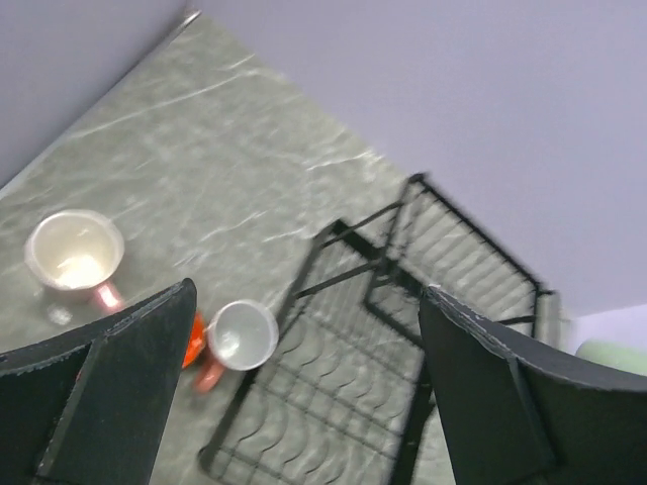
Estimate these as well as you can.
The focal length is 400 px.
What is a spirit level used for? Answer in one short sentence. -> It is used to check whether a surface is perfectly horizontal or vertical.
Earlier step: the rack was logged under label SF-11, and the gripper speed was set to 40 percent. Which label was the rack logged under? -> SF-11
To center the gripper on the pink cup at (74, 250), go left or right? -> The pink cup at (74, 250)? left.
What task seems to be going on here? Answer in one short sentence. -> The gripper seems to be moving cups to or from the black rack.
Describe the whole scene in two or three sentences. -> A black wire rack stands on a grey marbled surface next to pale walls. Two cups with white insides and pinkish handles are to the left of the rack, and something orange is partly hidden beside one of them. Two dark gripper fingers reach in from the lower part of the view.
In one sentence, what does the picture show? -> It shows a gripper's view of a grey marbled surface holding a black wire rack and two cups with pinkish handles.
what sideways move puts the gripper in line with the salmon cup at (242, 334)? -> 10.1 cm to the left, more or less.
